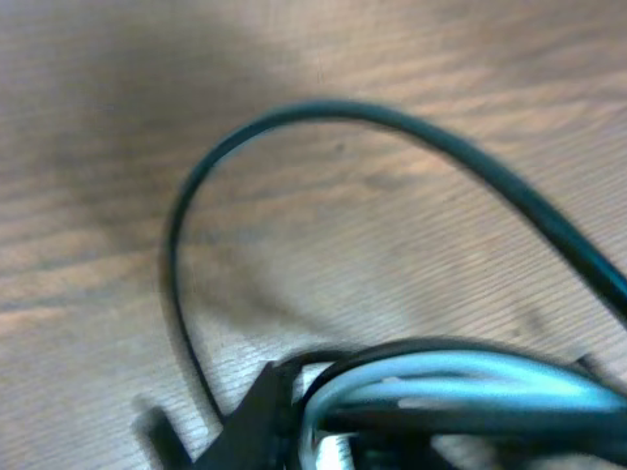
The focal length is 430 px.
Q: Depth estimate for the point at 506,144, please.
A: About 26.5 cm
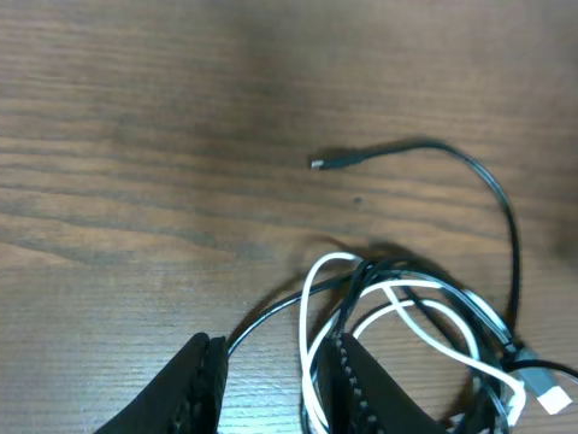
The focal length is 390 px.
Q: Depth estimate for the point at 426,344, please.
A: About 23.5 cm
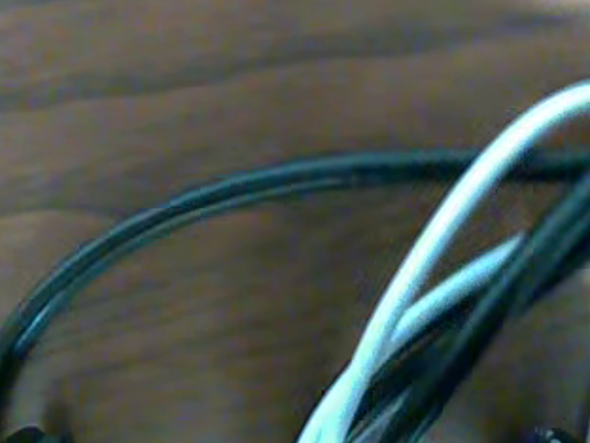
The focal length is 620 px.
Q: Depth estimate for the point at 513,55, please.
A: About 8.8 cm
